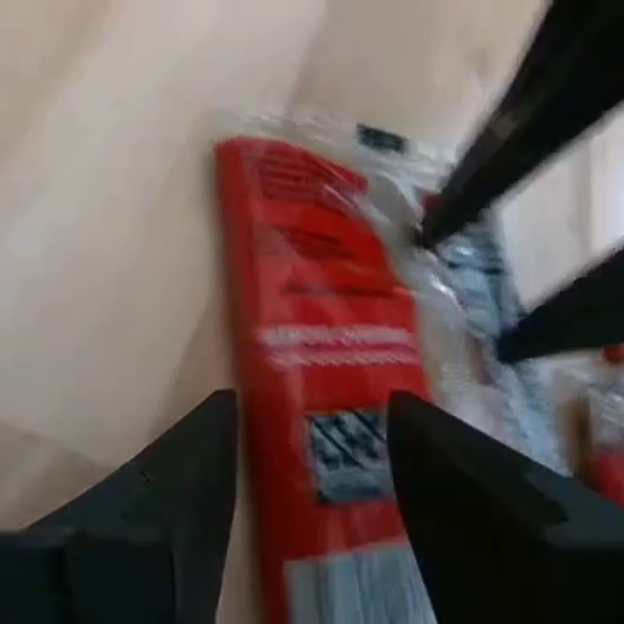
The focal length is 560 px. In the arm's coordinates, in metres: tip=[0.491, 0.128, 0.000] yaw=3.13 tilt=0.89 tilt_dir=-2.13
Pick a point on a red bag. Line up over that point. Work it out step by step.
Red bag: pixel (311, 330)
Where the gripper would land: (318, 410)
Offset right in the picture ~ -0.002 m
Offset up in the picture ~ 0.016 m
Picture right, in the arm's axes = (cos(yaw), sin(yaw)) = (cos(3.13), sin(3.13)) = (-1.000, 0.012)
Picture up, in the arm's axes = (-sin(yaw), cos(yaw)) = (-0.012, -1.000)
Move = offset right * picture right + offset up * picture up = -0.002 * (-1.000, 0.012) + 0.016 * (-0.012, -1.000) = (0.002, -0.016) m
New position = tip + move = (0.491, 0.128) + (0.002, -0.016) = (0.493, 0.112) m
Length of the move = sqrt(0.002**2 + (-0.016)**2) = 0.016 m
Lined up already (within 0.02 m)? 0.016 < 0.02, so yes
